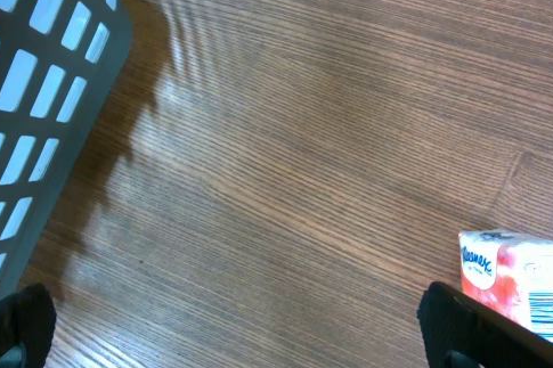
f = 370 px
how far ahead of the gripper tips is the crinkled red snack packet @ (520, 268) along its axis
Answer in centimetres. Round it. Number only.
6
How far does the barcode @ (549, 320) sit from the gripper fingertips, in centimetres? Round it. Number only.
15
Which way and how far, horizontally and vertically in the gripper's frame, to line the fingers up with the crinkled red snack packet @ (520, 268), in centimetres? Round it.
right 13 / down 4
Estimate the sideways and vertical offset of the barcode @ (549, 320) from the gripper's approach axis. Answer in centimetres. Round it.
right 14 / down 6
